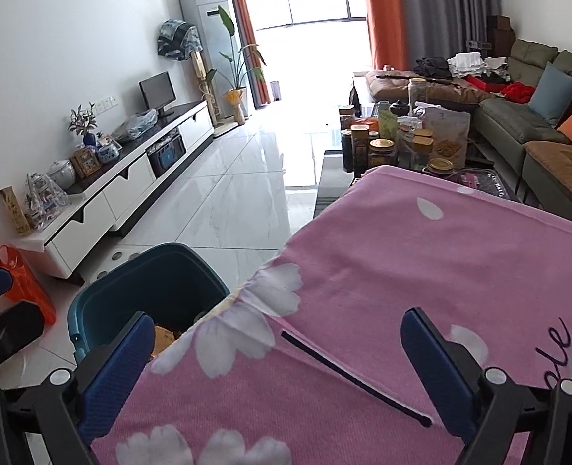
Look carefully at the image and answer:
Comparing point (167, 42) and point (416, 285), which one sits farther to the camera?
point (167, 42)

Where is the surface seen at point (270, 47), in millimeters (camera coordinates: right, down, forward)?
(-208, -2751, 3938)

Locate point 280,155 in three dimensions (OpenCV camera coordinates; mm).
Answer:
(-43, -596, 2324)

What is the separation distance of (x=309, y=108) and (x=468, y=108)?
186.6 cm

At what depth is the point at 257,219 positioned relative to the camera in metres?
1.676

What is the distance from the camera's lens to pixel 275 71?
387.7 cm

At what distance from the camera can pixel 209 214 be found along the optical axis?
70.35 inches

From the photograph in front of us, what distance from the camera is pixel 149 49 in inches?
88.24

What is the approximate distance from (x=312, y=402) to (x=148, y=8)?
324.7cm

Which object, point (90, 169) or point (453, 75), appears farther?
point (453, 75)

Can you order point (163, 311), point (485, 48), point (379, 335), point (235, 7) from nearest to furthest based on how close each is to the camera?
point (379, 335) → point (163, 311) → point (485, 48) → point (235, 7)

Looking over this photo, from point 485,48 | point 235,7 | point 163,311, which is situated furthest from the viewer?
point 235,7

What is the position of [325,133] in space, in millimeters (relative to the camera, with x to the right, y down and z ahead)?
(358, -881, 2592)

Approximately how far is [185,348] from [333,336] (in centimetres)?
11.2

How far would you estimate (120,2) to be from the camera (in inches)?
69.01

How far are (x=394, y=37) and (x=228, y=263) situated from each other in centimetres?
307.5

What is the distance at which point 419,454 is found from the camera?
0.128 metres

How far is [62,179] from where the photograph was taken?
4.631 feet

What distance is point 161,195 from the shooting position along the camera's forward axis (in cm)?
209.7

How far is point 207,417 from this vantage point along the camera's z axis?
16.7 centimetres

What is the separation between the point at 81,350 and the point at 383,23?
367.9 cm

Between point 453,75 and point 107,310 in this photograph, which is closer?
point 107,310

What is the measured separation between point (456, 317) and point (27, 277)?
1.625 metres
